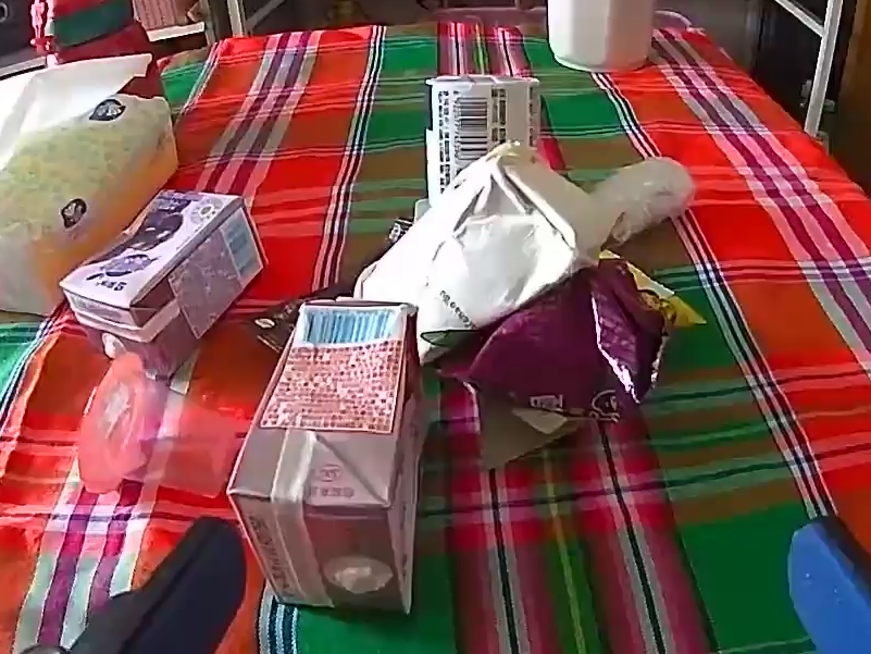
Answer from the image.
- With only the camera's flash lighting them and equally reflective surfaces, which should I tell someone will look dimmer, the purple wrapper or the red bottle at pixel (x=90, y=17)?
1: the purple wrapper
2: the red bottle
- 2
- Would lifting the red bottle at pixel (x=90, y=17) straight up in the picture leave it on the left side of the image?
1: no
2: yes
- 2
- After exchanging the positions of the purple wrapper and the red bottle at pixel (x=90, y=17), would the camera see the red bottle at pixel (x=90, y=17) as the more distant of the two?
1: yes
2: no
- 2
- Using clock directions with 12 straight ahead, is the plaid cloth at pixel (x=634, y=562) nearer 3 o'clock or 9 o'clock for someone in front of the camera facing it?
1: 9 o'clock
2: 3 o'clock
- 1
